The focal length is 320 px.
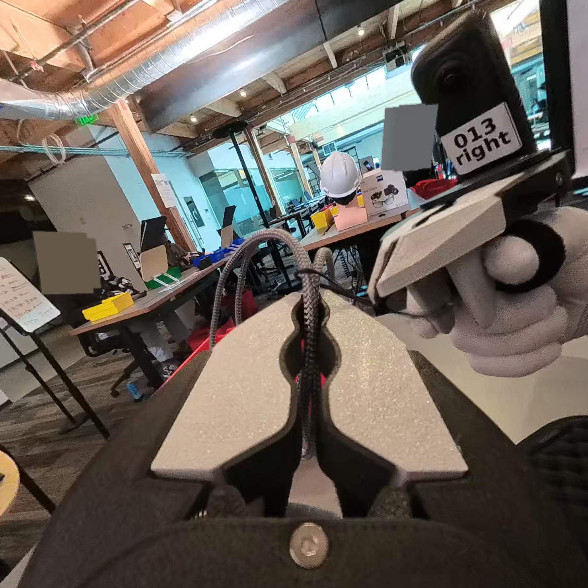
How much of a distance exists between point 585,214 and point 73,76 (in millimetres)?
5570

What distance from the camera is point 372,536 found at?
46 mm

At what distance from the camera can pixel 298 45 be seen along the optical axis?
3.793 metres

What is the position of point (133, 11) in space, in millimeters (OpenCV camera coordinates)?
(-1655, -2906, 3792)

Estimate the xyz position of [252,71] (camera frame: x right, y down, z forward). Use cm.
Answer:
(-44.0, -249.7, 399.3)

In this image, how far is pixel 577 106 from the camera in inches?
16.40

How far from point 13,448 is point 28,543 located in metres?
1.542

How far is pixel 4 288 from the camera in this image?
55.14 inches

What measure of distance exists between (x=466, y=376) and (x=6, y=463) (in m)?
0.507

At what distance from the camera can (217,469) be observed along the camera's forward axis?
2.40 inches

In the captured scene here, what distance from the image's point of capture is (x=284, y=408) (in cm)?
7.4

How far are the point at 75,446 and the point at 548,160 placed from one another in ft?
9.775

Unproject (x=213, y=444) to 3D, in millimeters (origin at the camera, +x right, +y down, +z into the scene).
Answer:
(-17, 33, 66)

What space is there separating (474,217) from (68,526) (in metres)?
0.147

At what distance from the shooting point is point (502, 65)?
18.0 centimetres

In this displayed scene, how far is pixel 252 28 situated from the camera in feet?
12.530

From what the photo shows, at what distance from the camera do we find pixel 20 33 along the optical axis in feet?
11.132

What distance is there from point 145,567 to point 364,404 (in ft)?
0.165
